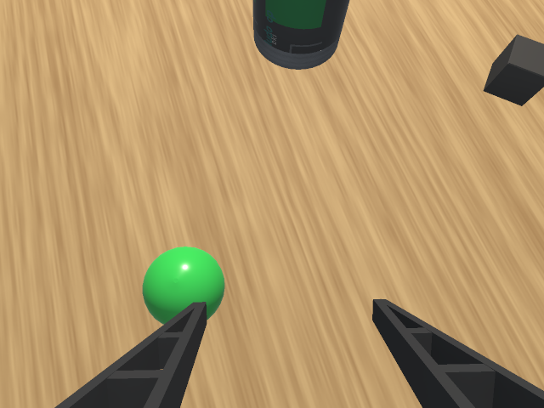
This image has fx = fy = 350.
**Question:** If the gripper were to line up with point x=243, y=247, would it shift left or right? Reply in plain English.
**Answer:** It's left for point x=243, y=247.

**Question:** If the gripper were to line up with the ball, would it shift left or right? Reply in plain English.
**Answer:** It's left for the ball.

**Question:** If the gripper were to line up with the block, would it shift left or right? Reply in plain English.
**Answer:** It's right for the block.

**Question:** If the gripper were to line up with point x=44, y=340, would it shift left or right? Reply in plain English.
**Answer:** It's left for point x=44, y=340.

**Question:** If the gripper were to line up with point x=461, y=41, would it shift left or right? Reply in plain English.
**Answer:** It's right for point x=461, y=41.

